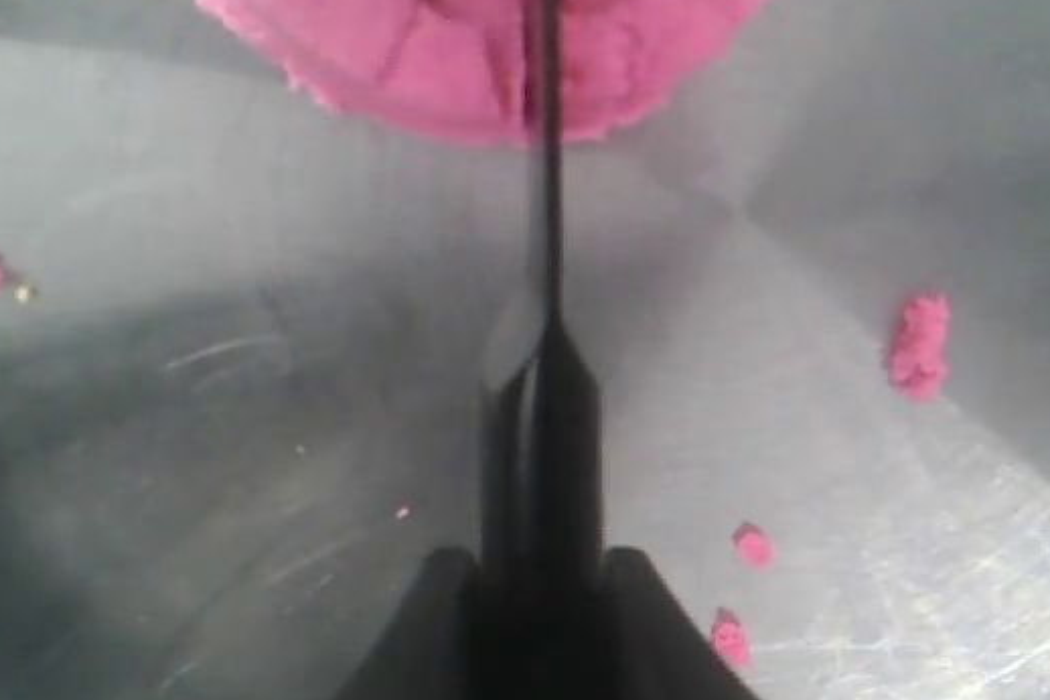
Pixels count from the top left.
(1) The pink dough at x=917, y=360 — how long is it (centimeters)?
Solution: Around 1.5 centimetres.
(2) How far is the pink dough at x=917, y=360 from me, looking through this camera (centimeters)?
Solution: Around 14.4 centimetres.
